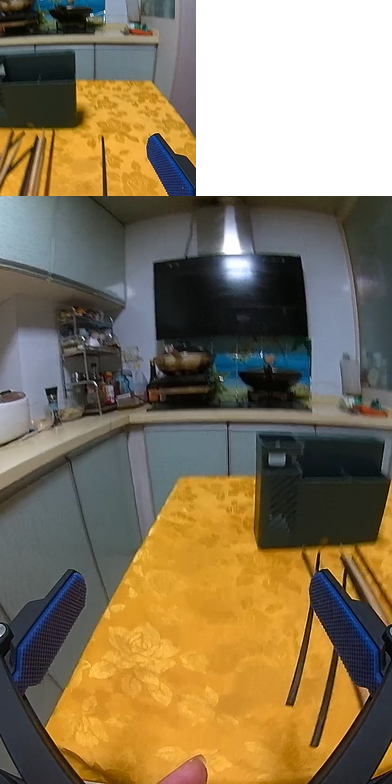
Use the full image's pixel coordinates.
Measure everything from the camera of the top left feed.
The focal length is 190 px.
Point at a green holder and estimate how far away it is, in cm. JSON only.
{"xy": [32, 94], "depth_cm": 38.8}
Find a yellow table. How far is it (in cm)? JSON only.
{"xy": [136, 105], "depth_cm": 50.9}
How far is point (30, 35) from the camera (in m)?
1.19
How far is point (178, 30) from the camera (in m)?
0.75
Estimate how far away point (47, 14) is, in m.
1.59
